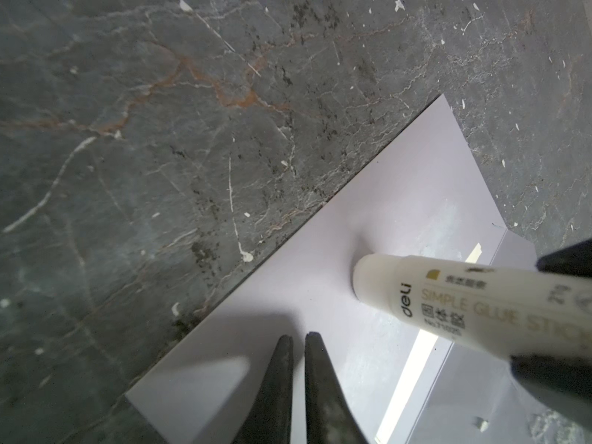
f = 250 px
What's the approach-axis offset to the pale lavender-grey envelope at pixel (328, 292) from the fingertips (cm)? Round it. Don't use digits.
two centimetres
The white glue stick at pixel (481, 303), left or right of the fingertips, and how much (cm)? Round it. Don't use digits.
right: five centimetres
I'm the arm. In my wrist camera, how far is the white glue stick at pixel (481, 303) above or below where I'm pointing (cm)? Round it. Don't use digits.
up: three centimetres
Is the pale lavender-grey envelope at pixel (328, 292) leftwards compared to the claw? (Y/N)
N
